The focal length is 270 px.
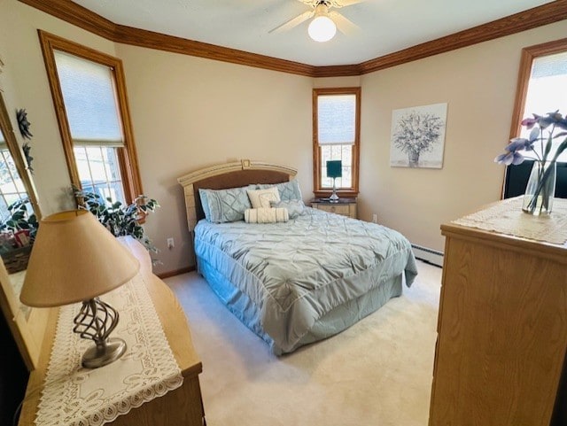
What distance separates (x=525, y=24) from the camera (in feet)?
8.52

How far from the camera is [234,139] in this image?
3.71 meters

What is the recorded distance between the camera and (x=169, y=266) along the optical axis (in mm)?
3422

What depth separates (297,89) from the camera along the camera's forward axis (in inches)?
162

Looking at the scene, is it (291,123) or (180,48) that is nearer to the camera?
(180,48)

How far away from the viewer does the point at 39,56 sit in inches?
81.9

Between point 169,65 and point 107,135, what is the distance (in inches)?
42.8

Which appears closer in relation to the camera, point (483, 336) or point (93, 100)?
point (483, 336)

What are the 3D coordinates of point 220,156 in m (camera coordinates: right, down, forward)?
(-0.85, -0.76, 3.64)

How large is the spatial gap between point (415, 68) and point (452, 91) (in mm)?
608

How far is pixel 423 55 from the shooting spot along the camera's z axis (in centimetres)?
339

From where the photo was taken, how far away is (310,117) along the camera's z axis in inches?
171

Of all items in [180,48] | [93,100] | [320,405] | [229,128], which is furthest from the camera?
[229,128]

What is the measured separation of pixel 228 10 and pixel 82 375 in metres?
2.80

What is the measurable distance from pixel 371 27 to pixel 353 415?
11.2 ft

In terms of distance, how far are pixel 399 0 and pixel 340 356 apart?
9.68 ft

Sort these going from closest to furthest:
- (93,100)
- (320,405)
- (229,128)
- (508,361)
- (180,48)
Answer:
(508,361) < (320,405) < (93,100) < (180,48) < (229,128)

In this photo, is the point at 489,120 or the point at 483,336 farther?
the point at 489,120

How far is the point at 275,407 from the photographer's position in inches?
64.9

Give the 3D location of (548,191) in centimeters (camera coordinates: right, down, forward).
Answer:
(103, -8, 105)

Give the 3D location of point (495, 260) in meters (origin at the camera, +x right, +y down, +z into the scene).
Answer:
(0.70, 0.16, 0.90)

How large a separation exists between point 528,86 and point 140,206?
4.08 meters

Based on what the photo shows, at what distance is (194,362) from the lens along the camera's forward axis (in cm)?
92
